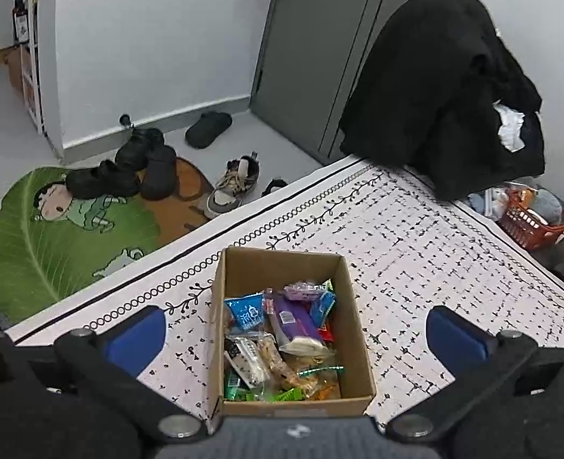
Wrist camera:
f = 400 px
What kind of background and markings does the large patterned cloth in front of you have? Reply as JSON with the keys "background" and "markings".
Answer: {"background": "white", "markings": "dark broken lines, with a chain-like border and a leafy vine"}
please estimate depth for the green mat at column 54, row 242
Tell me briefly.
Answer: Around 1.019 m.
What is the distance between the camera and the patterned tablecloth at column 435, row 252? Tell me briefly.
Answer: Close to 0.641 m.
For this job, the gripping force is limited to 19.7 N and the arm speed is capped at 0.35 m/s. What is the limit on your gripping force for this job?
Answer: My gripping force is limited to 19.7 N.
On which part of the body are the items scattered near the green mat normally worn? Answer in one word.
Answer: Feet
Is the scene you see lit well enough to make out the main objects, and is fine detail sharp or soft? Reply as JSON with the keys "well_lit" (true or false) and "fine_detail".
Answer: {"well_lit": true, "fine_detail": "soft"}
